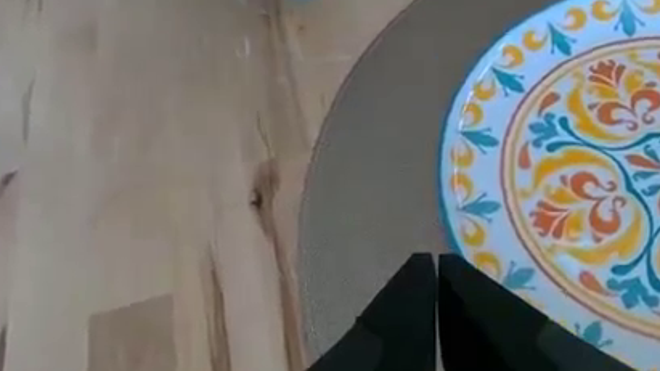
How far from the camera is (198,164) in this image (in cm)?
29.0

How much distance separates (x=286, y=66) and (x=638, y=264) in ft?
0.691

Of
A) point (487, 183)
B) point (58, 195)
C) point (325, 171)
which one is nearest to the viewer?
point (487, 183)

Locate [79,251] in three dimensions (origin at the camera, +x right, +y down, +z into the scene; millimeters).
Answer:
(-129, 34, 283)

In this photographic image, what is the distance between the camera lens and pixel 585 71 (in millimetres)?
242

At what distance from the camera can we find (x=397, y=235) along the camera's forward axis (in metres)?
0.238

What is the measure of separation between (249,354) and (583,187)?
0.165 metres

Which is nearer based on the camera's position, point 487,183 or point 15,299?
point 487,183

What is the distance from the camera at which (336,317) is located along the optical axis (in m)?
0.227

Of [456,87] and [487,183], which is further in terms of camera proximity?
[456,87]

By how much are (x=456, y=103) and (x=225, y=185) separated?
0.413 ft

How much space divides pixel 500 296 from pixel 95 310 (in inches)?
9.24

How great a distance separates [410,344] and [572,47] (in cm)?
23.2

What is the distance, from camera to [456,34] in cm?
28.3

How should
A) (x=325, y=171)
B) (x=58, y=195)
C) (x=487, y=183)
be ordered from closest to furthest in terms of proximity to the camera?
(x=487, y=183) < (x=325, y=171) < (x=58, y=195)

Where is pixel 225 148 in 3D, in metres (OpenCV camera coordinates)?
(-0.056, -0.020, 0.290)

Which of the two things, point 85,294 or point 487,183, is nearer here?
point 487,183

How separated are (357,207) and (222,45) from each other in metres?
0.147

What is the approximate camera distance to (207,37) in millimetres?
335

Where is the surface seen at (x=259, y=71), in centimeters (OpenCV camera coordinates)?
(-4.0, -6.6, 31.0)

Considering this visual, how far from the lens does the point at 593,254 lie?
0.669 feet

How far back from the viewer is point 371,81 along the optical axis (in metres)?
0.284

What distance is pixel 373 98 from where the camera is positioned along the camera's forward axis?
0.278 metres
